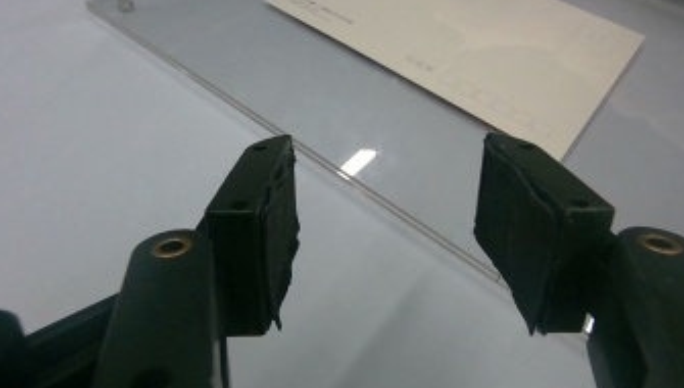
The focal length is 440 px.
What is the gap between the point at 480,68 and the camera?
23.0cm

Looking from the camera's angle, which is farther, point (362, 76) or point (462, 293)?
point (362, 76)

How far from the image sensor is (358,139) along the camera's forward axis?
0.195m

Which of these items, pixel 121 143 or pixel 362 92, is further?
pixel 362 92

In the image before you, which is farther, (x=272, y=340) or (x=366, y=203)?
(x=366, y=203)

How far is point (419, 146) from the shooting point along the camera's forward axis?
195 millimetres

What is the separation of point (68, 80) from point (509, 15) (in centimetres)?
24.3

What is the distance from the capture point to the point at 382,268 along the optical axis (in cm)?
15.7

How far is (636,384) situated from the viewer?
0.199 feet

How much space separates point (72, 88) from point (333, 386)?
17.7 centimetres

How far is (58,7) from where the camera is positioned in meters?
0.246

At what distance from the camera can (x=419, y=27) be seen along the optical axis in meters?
0.250

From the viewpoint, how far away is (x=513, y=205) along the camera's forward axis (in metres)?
0.091

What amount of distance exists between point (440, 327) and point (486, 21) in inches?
7.63

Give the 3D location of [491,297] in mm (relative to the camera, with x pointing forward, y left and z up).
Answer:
(152, -52, -36)

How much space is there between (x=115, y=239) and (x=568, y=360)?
0.158 m

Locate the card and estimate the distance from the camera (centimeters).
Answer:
(458, 31), 25.0 centimeters

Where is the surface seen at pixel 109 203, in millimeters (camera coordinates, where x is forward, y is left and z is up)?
(169, 87, -3)
